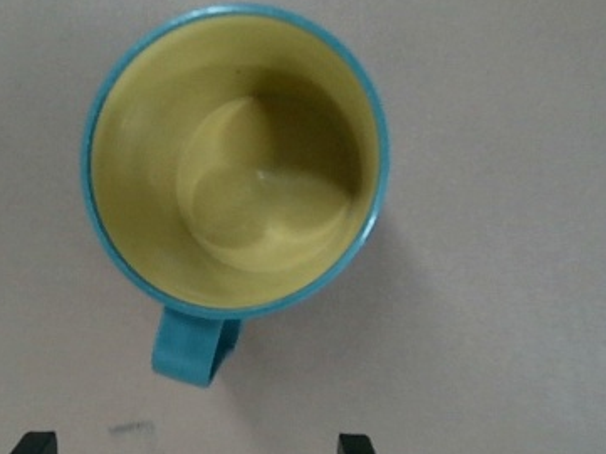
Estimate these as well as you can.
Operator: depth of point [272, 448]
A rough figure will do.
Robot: around 26 centimetres
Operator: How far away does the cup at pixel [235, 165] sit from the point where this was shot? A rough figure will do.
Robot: around 26 centimetres
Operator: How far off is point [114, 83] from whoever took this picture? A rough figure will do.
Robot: around 17 centimetres
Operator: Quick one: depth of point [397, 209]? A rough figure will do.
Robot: around 26 centimetres
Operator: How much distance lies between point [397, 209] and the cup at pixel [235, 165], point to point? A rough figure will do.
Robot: around 7 centimetres
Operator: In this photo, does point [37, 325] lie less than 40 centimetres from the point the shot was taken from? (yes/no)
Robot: yes
